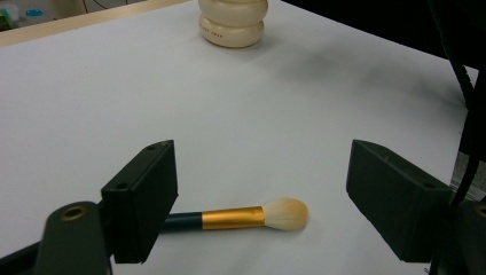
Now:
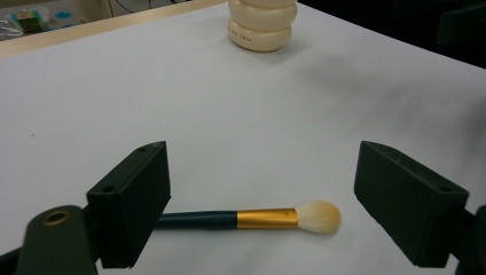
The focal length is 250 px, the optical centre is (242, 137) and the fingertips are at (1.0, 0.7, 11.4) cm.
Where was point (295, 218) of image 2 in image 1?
[261, 216]
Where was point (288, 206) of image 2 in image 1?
[256, 205]
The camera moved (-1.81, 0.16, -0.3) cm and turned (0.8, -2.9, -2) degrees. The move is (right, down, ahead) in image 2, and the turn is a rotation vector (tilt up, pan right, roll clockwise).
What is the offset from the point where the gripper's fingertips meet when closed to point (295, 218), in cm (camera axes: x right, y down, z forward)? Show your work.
Match in image 1: (261, 216)
Lens distortion: small
Corrected for the turn = (261, 216) rotated by (-0.8, 2.9, 2) degrees = (271, 221)
Disparity in x = 271 - 295 = -24 px
Pixels from centre = 271 - 242 = 29 px
Depth = (focal length * move right - pixels from centre * move ahead) / disparity = (250 * (-1.81) - 29 * (-0.3)) / (-24) = (-452.5 - (-8.7)) / (-24) = -443.8 / (-24) = 18.5 cm
Right of the camera = (x - centre x) * depth / focal length = (295 - 242) * 18.5 / 250 = 3.9 cm
Down from the camera = (y - centre y) * depth / focal length = (218 - 137) * 18.5 / 250 = 6.0 cm
From the fingertips = (right, down, depth) - fingertips = (3.9, 6.0, 18.5) - (1.0, 0.7, 11.4) = (2.9, 5.3, 7.1) cm
Is that point where the fingertips would close? no
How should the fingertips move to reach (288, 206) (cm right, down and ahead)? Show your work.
Match in image 1: (256, 205)
Lens distortion: small
Corrected for the turn = (256, 205) rotated by (-0.8, 2.9, 2) degrees = (266, 210)
Disparity in x = 266 - 288 = -22 px
Pixels from centre = 266 - 242 = 24 px
Depth = (focal length * move right - pixels from centre * move ahead) / disparity = (250 * (-1.81) - 24 * (-0.3)) / (-22) = (-452.5 - (-7.2)) / (-22) = -445.3 / (-22) = 20.2 cm
Right of the camera = (x - centre x) * depth / focal length = (288 - 242) * 20.2 / 250 = 3.7 cm
Down from the camera = (y - centre y) * depth / focal length = (206 - 137) * 20.2 / 250 = 5.6 cm
From the fingertips = (right, down, depth) - fingertips = (3.7, 5.6, 20.2) - (1.0, 0.7, 11.4) = (2.7, 4.9, 8.8) cm
Is that point where the fingertips would close? no
